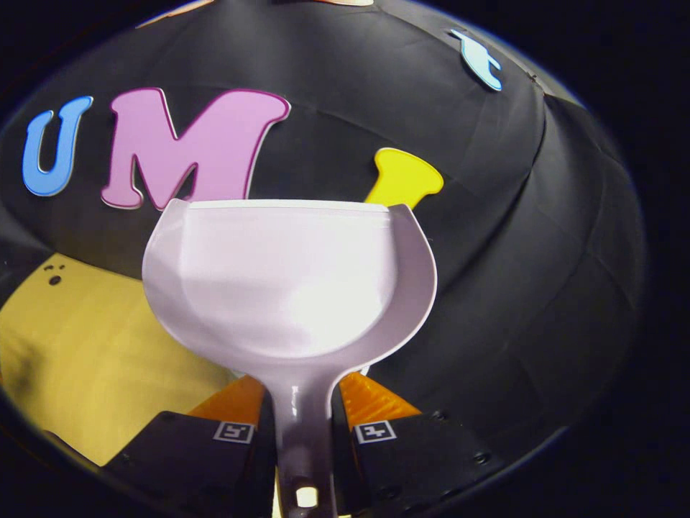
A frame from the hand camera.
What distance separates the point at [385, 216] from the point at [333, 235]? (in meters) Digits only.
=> 0.051
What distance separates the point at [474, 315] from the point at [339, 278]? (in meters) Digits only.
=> 0.512
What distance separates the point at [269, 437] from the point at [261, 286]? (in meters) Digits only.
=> 0.112
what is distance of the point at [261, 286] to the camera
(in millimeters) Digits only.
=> 149
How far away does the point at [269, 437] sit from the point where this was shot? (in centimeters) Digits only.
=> 5.6
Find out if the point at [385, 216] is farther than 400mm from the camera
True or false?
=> False.
